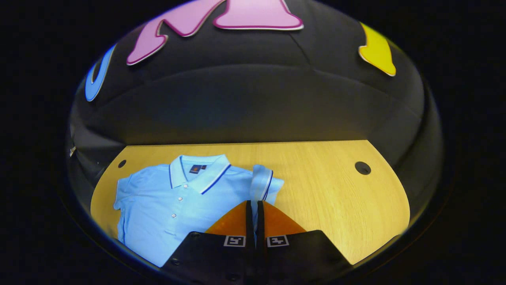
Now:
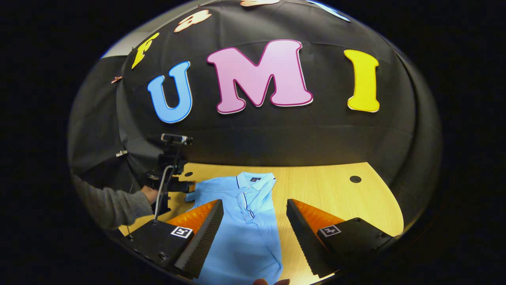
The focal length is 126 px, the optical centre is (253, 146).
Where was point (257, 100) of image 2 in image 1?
[188, 27]
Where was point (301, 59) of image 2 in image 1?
out of view
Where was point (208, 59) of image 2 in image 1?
out of view
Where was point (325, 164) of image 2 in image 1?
[313, 139]
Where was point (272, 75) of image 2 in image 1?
out of view
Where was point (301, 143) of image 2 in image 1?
[276, 101]
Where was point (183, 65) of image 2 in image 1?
out of view
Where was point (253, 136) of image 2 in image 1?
[184, 92]
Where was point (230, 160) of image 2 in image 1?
[163, 138]
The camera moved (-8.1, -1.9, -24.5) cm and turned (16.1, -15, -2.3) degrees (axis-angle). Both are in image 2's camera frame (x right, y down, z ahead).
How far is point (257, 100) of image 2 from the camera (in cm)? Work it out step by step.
Same point in image 1: (188, 27)
Lens distortion: too large to triangulate
Depth ≈ 42.5 cm
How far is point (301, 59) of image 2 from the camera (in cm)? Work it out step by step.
Same point in image 1: out of view, so can't triangulate
Depth ≈ 31.5 cm
